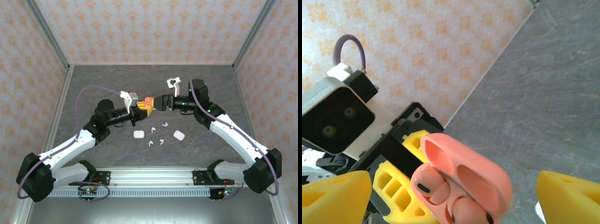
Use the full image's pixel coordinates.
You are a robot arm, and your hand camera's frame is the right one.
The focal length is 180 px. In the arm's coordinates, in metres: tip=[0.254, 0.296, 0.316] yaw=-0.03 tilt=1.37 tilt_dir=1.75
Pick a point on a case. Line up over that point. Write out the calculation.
Case: pixel (465, 173)
Going straight down, the gripper lands at: (453, 179)
Error right in the image ≈ 0.008 m
Error up in the image ≈ 0.000 m
Image right, in the arm's axes = (cos(yaw), sin(yaw)) = (cos(-0.03), sin(-0.03)) = (1.000, -0.030)
Image up, in the arm's axes = (-sin(yaw), cos(yaw)) = (0.030, 1.000)
Move = error right · image right + error up · image up = 0.008 · (1.000, -0.030) + 0.000 · (0.030, 1.000) = (0.008, 0.000) m
New position = tip + move = (0.254, 0.296) + (0.008, 0.000) = (0.262, 0.296) m
Length of the move = √(0.008² + 0.000²) = 0.008 m
Lined up before the move (within 0.02 m)? 0.008 < 0.02, so yes
